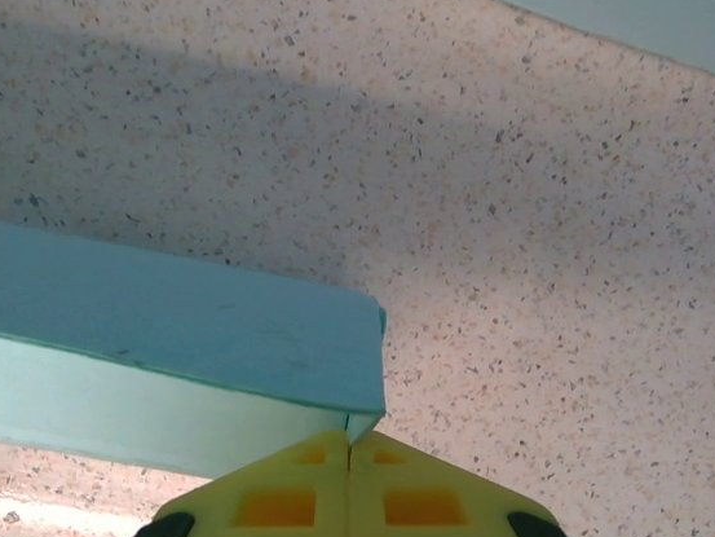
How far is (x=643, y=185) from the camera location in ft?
0.741

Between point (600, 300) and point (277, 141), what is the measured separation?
155 millimetres

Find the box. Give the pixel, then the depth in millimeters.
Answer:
(144, 329), 85 millimeters

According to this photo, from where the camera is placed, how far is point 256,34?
0.211m

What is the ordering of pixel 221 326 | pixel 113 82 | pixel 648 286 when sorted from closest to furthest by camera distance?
pixel 221 326 → pixel 113 82 → pixel 648 286

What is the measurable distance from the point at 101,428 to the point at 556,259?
0.613 ft

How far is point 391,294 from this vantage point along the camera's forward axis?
213 millimetres

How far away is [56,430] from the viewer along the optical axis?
0.333 feet

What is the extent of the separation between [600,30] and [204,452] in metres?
0.229

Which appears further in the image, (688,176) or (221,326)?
(688,176)

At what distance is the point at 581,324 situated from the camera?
0.725 ft

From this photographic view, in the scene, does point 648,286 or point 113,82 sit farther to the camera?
point 648,286

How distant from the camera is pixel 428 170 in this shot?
21.6cm

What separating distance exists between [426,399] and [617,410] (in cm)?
8.5

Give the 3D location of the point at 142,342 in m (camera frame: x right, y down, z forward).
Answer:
(-0.036, 0.012, 0.082)

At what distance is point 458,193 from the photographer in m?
0.217

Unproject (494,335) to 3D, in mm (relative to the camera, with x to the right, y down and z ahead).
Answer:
(58, 29, 217)

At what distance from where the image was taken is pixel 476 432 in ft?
0.705
